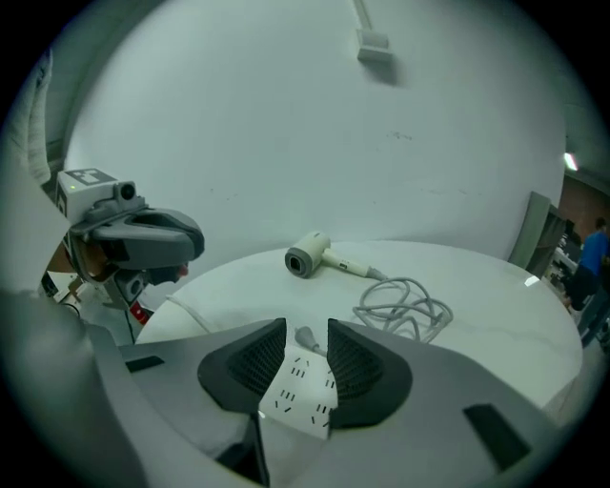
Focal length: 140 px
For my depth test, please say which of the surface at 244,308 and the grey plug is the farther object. surface at 244,308
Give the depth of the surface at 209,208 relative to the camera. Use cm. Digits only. 43.8
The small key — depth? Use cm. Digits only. Not in the image
